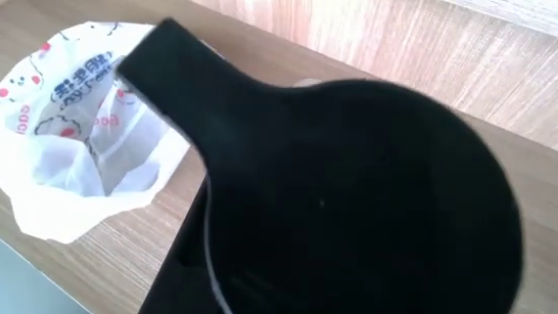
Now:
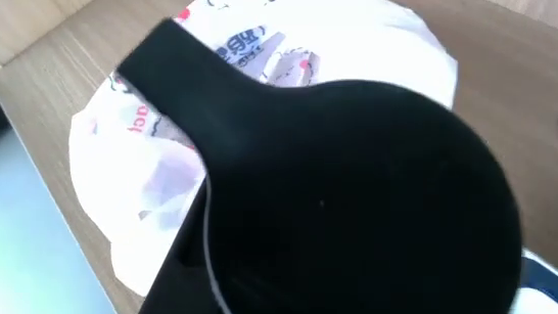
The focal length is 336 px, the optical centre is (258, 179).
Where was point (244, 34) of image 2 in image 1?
[97, 58]
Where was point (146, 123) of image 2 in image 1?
[28, 128]
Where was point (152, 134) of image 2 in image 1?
[36, 134]
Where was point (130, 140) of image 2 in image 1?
[16, 139]
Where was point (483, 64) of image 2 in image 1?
[255, 66]
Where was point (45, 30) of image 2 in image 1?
out of view
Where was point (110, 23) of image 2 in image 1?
out of view
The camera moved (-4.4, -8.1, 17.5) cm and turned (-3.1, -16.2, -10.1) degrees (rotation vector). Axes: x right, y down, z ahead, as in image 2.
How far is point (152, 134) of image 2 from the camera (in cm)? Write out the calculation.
Same point in image 1: (36, 134)
Lens distortion: small
Without the rotation = (36, 134) rotated by (3.1, 16.2, 10.1) degrees = (163, 96)
Parallax in y = 96 − 134 = -38 px
Pixels from centre = 96 − 179 = -83 px
Depth = (focal length × move down − pixels from centre × move ahead) ÷ parallax = (336 × (-8.1) − (-83) × 17.5) ÷ (-38) = (-2721.6 − (-1452.5)) ÷ (-38) = -1269.1 ÷ (-38) = 33.4 cm
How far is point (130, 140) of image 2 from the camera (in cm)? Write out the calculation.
Same point in image 1: (16, 139)
Lens distortion: small
Without the rotation = (16, 139) rotated by (3.1, 16.2, 10.1) degrees = (147, 98)
Parallax in y = 98 − 140 = -42 px
Pixels from centre = 98 − 179 = -81 px
Depth = (focal length × move down − pixels from centre × move ahead) ÷ parallax = (336 × (-8.1) − (-81) × 17.5) ÷ (-42) = (-2721.6 − (-1417.5)) ÷ (-42) = -1304.1 ÷ (-42) = 31.0 cm
